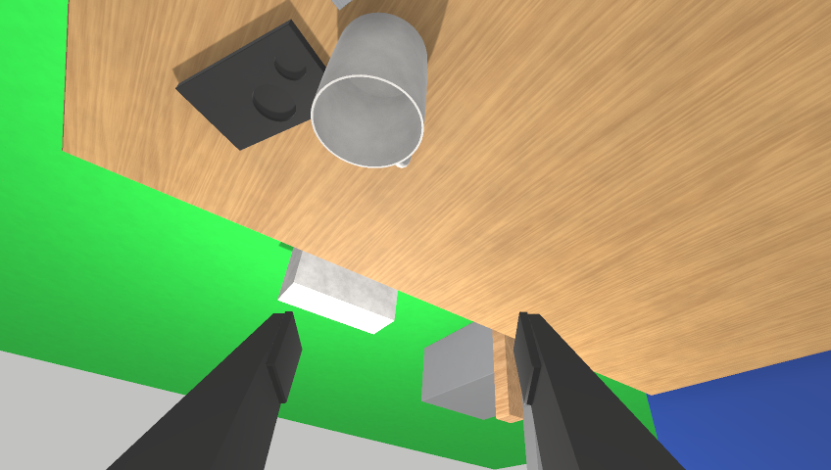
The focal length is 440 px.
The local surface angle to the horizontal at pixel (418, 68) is 88 deg.
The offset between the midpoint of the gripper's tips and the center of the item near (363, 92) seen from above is 10.6 cm.
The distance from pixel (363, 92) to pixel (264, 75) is 9.4 cm.
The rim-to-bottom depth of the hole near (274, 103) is 0.5 cm.
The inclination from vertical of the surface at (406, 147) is 0 deg.
